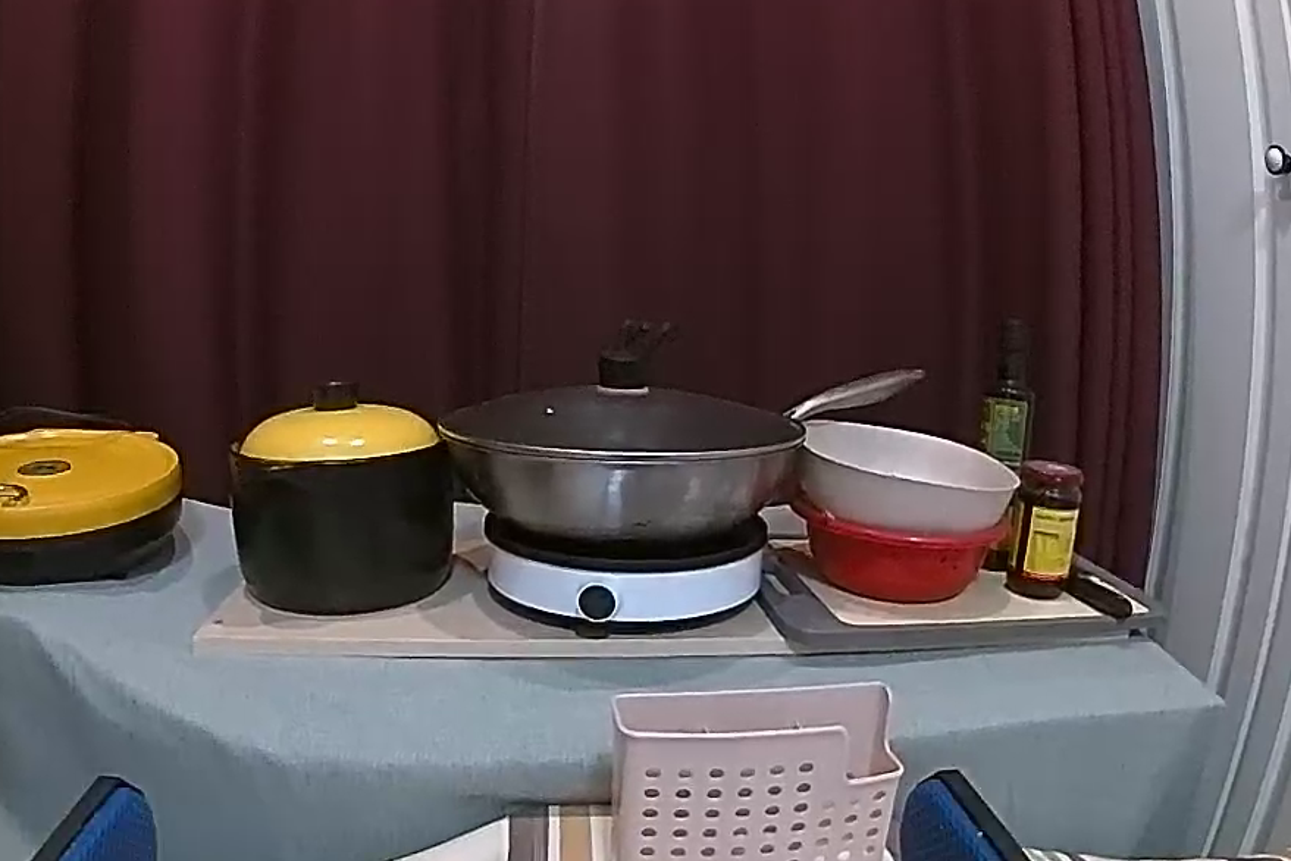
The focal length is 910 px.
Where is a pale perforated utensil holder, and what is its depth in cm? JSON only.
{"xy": [751, 811], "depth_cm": 52.8}
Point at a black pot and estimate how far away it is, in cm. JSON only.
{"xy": [347, 503], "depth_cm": 77.9}
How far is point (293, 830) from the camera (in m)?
0.685
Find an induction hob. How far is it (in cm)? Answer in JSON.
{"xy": [626, 584], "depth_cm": 72.3}
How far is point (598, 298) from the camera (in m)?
1.120
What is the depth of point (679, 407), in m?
0.787
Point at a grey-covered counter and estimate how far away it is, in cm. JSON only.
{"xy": [384, 701], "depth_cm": 71.2}
